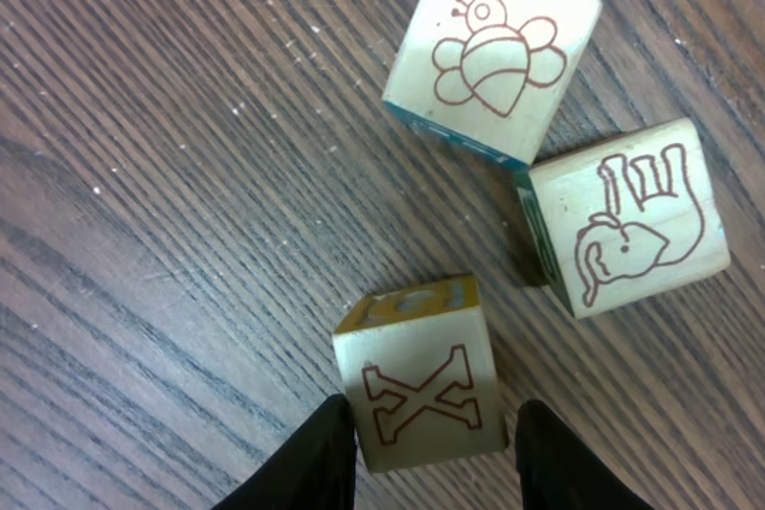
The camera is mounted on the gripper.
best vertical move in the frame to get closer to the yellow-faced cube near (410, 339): up
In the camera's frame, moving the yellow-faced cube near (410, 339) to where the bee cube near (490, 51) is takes 0.6 inches to the right, 2.0 inches up and 0.4 inches back.
